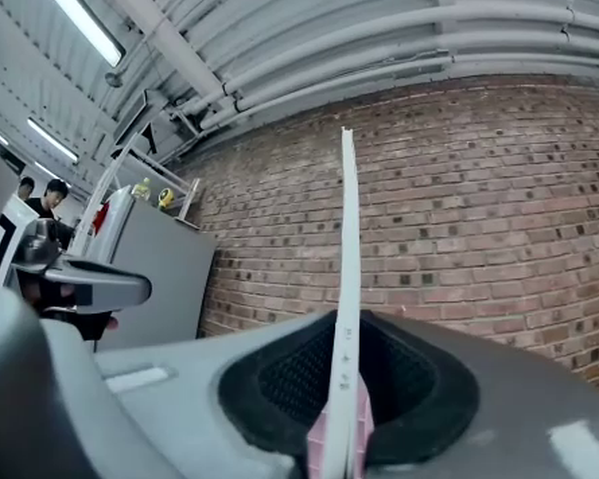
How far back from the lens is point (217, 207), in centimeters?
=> 144.3 cm
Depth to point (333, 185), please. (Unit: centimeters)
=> 98.6 cm
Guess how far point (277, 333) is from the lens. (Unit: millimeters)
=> 88 mm
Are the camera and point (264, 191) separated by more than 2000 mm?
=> Nope
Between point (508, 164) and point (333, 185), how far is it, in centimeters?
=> 84.0 cm
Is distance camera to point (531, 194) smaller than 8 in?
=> Nope
